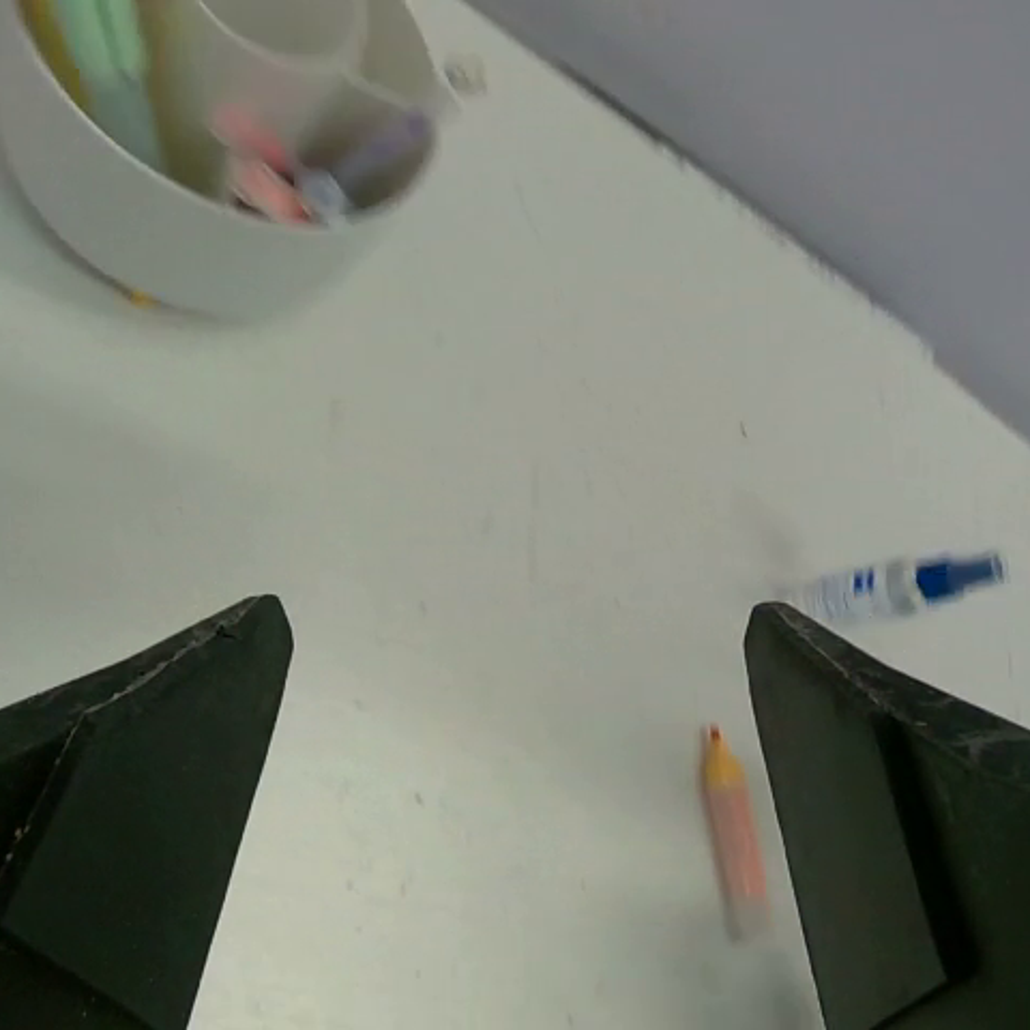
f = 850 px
(1) Quick check: how far is the orange marker at pixel (724, 777) from the blue-capped bottle at pixel (895, 589)? Reply in plain English.
Solution: Close to 5.4 inches.
(2) Find the distance between the orange marker at pixel (724, 777) and the camera. Reply in plain English.
Solution: Approximately 17.5 inches.
(3) Tell me how wide the blue-capped bottle at pixel (895, 589) is. Reply in plain English.
Solution: Around 1.2 inches across.
(4) What's the real length of the blue-capped bottle at pixel (895, 589), longest dimension? Reply in plain English.
Solution: Estimated 4.9 inches.
